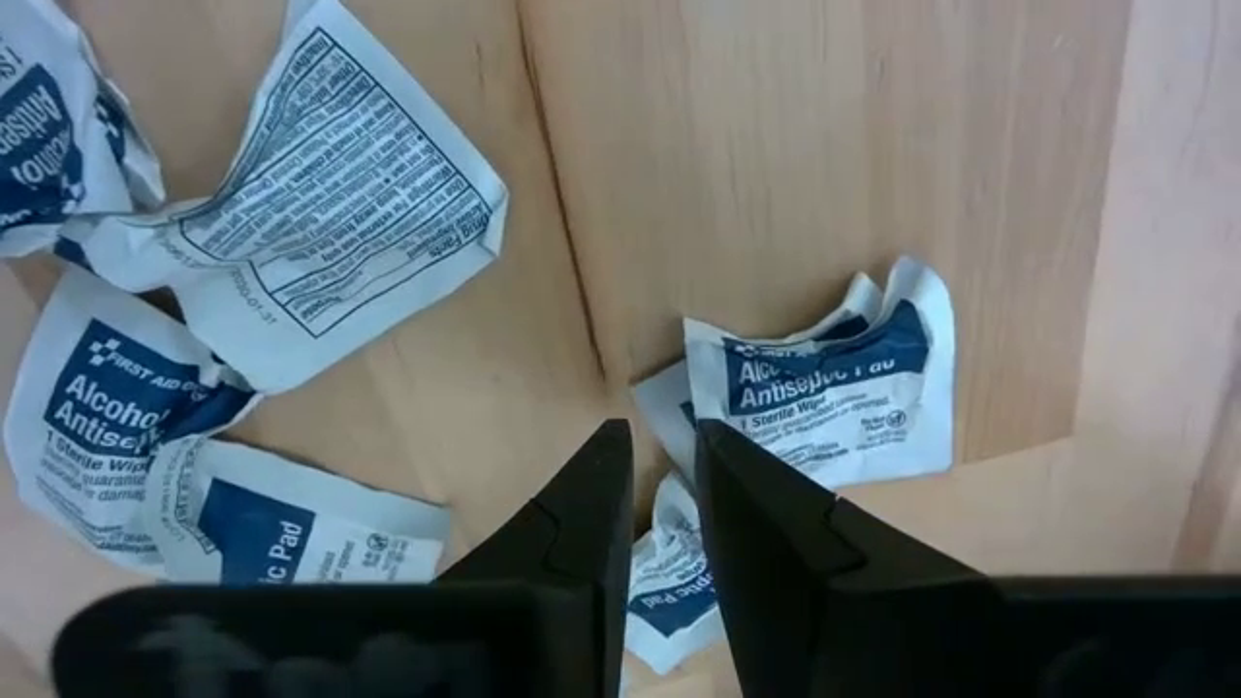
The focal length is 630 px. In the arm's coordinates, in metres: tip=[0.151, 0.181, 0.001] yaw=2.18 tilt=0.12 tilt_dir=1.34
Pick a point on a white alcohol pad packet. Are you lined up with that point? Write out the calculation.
White alcohol pad packet: pixel (669, 551)
Where the gripper would land: (671, 419)
Error right in the image ≈ 0.001 m
Error up in the image ≈ -0.029 m
Image right, in the arm's axes = (cos(yaw), sin(yaw)) = (cos(2.18), sin(2.18)) = (-0.572, 0.820)
Image up, in the arm's axes = (-sin(yaw), cos(yaw)) = (-0.820, -0.572)
Move = error right · image right + error up · image up = 0.001 · (-0.572, 0.820) + (-0.029) · (-0.820, -0.572) = (0.023, 0.017) m
Target = tip + move = (0.151, 0.181) + (0.023, 0.017) = (0.174, 0.198) m
Distance to move = √(0.023² + 0.017²) = 0.029 m
Lined up (within 0.02 m)? 0.029 ≥ 0.02, so no
